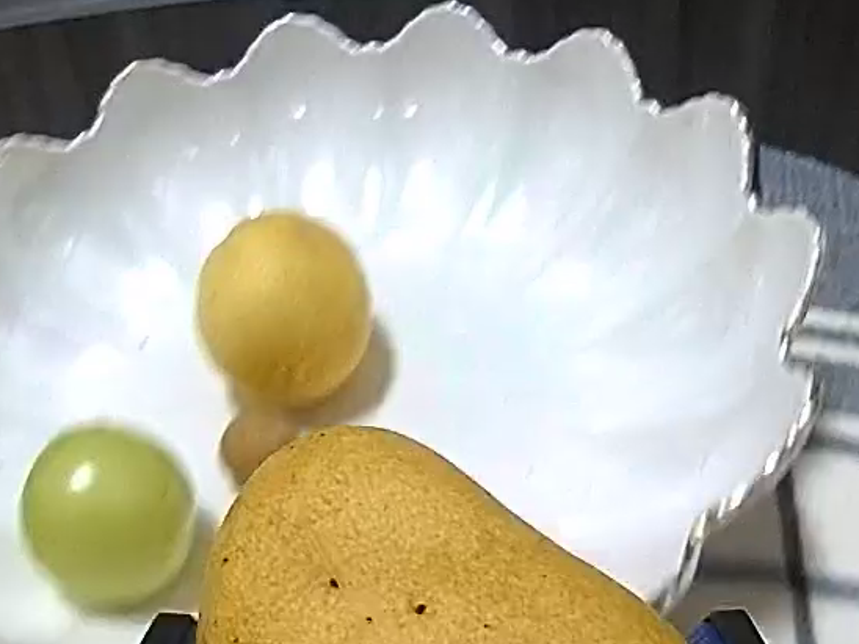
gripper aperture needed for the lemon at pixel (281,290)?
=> 2.2 inches.
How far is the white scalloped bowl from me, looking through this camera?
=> 12.6 inches.
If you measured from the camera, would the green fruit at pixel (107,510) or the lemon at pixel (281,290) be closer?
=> The green fruit.
